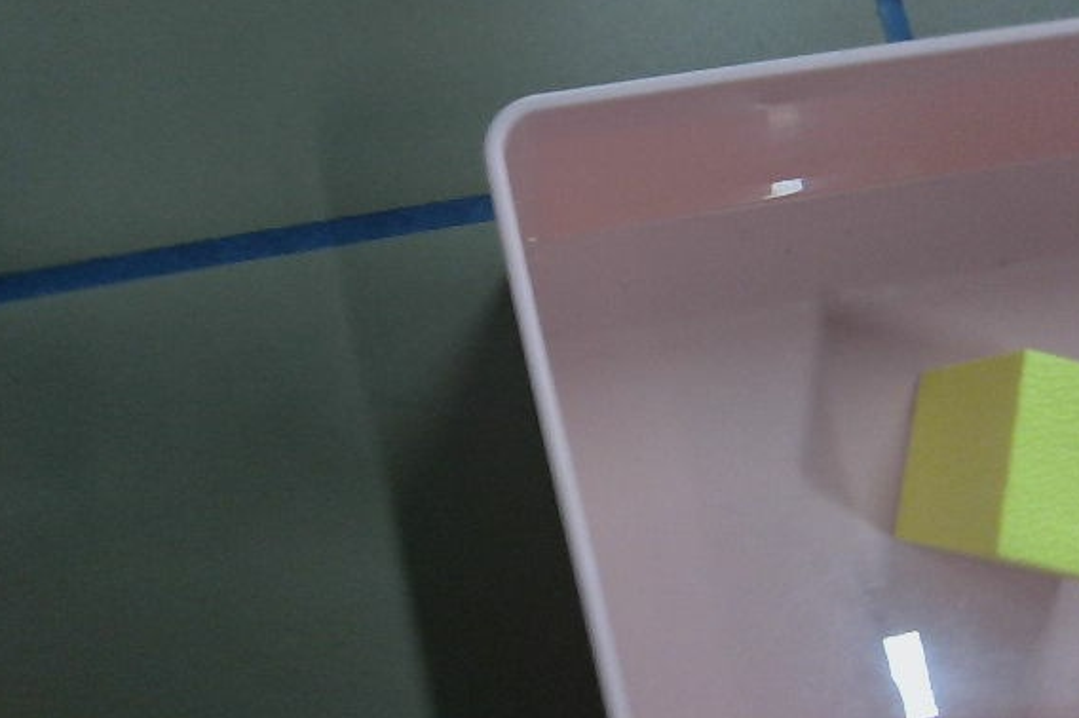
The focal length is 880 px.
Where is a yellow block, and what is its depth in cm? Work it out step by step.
Location: (1002, 479)
Opposite edges: (997, 558), (1031, 352)
Size in pixels = √((1031 - 997)² + (558 - 352)²) = 209 px
Physical size ≈ 6.0 cm
Depth = focal length × physical size / size in pixels = 880 × 6.0 / 209 = 25.3 cm
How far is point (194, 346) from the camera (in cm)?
31.1
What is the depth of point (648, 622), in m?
0.302
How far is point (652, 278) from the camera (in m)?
0.315
